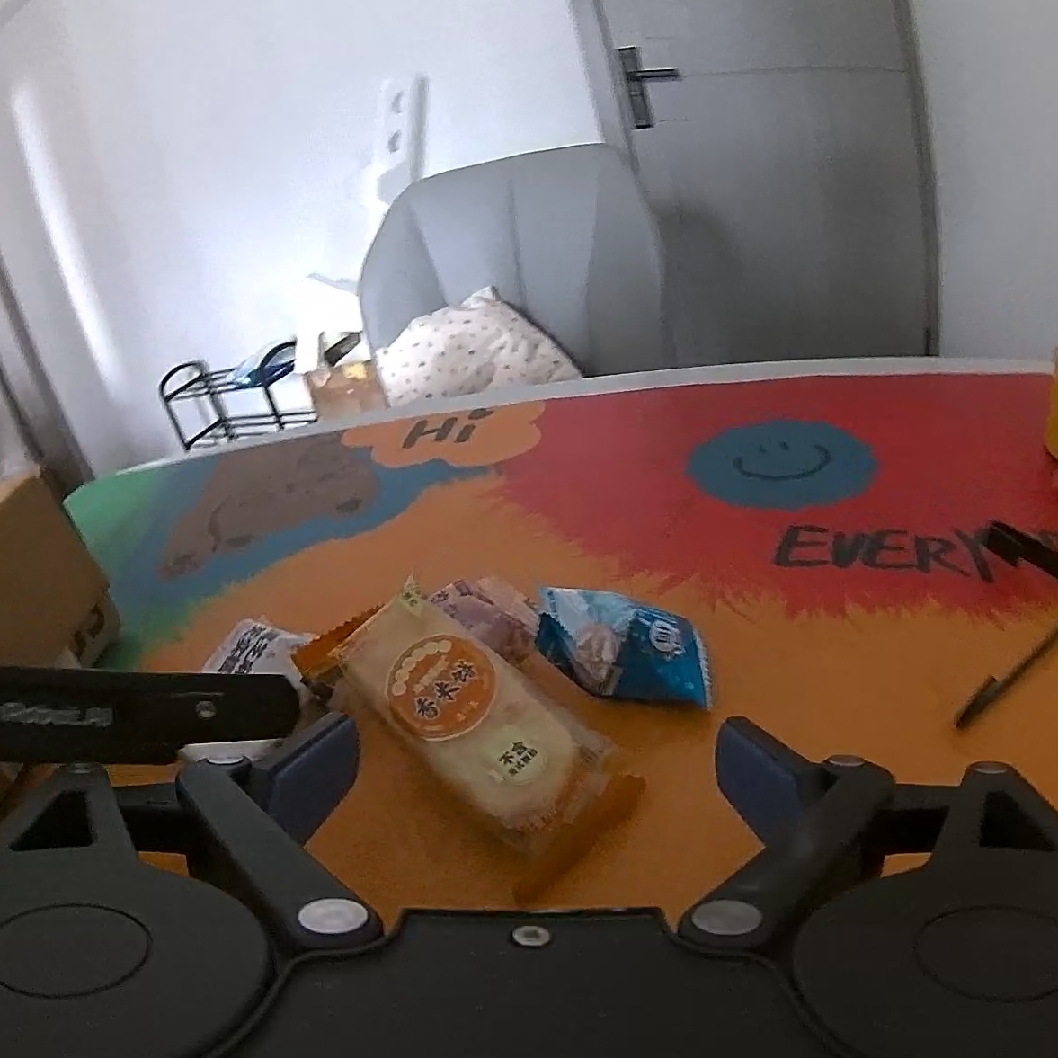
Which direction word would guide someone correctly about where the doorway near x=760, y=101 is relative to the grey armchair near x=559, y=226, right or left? Right.
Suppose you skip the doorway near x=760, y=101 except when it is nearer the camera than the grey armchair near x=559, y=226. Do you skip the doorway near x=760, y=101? Yes.
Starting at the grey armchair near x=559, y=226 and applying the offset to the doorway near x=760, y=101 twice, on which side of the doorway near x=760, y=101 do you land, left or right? Right.
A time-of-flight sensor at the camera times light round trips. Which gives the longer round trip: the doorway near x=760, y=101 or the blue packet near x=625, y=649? The doorway.
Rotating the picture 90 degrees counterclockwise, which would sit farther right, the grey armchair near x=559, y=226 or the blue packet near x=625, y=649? The blue packet.
